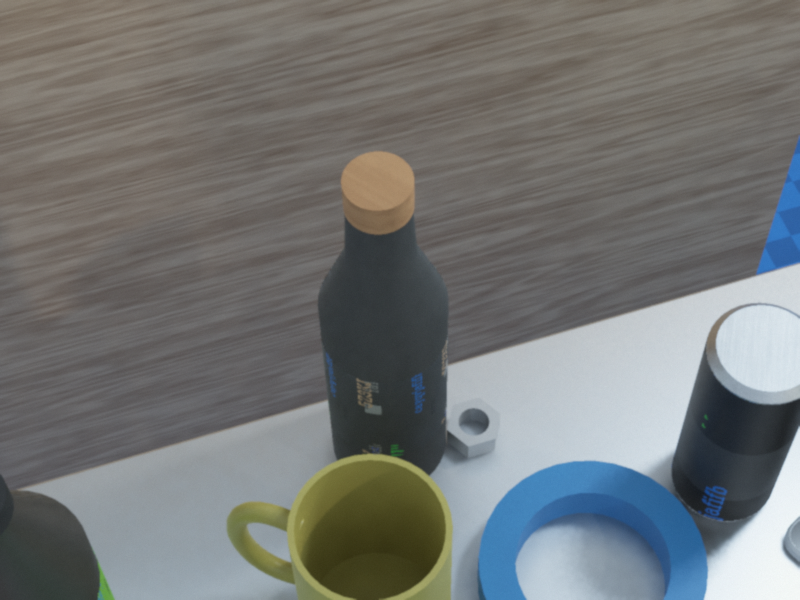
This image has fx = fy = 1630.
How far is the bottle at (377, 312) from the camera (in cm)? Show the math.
Actual size: about 5.8 cm
Opposite edges: (318, 312), (447, 314)
Apparent size = sqrt((447 - 318)^2 + (314 - 312)^2) = 129 px
Depth = focal length * actual size / apparent size = 1630 * 5.8 / 129 = 73.3 cm
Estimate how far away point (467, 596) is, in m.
0.81
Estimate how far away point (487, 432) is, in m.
0.85
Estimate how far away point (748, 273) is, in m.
1.40
